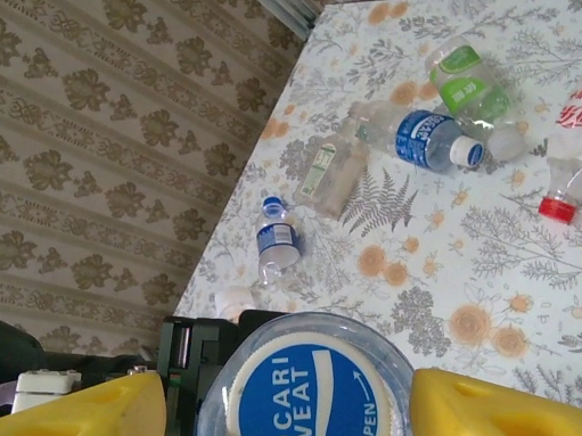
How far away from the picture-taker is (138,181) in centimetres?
78.7

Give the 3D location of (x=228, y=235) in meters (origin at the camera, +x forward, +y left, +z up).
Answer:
(0.799, 0.113, -0.031)

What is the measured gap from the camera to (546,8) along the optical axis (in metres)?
0.514

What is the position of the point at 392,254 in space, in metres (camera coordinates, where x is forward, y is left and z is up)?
(0.550, -0.125, -0.045)

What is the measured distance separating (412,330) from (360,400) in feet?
1.372

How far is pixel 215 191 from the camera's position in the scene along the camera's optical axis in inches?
34.97

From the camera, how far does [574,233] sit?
419 mm

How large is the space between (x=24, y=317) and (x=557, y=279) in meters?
0.774

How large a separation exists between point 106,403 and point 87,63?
28.61 inches

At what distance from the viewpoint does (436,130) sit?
49.3 centimetres

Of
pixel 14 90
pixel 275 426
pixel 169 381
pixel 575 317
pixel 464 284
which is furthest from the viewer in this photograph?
pixel 14 90

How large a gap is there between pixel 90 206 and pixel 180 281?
0.240 meters

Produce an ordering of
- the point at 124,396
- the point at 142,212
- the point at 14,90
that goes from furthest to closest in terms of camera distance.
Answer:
the point at 142,212, the point at 14,90, the point at 124,396

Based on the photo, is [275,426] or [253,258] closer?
[275,426]

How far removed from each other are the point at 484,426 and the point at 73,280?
812 mm

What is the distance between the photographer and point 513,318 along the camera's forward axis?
431 millimetres

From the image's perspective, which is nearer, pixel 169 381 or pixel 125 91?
pixel 169 381

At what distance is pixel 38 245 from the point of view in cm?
71.4

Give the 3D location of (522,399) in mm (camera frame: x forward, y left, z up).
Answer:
(75, -39, -31)

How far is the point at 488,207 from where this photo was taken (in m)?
0.485

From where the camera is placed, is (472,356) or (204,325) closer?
(204,325)

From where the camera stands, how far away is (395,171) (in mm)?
587

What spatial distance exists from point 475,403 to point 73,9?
0.761 meters
